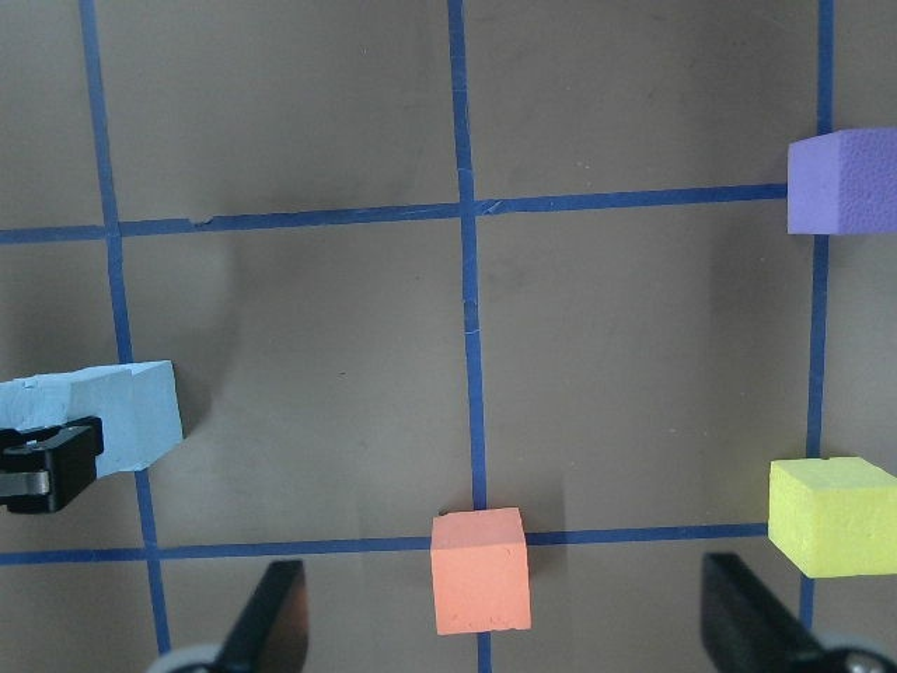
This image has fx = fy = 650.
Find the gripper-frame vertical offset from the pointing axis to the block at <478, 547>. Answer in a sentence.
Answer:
The up/down offset of the block at <478, 547> from the tool axis, in the end effector's frame, is 9.8 cm down.
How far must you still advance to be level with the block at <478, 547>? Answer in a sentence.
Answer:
The axial distance from the jaws to the block at <478, 547> is 24.2 cm.
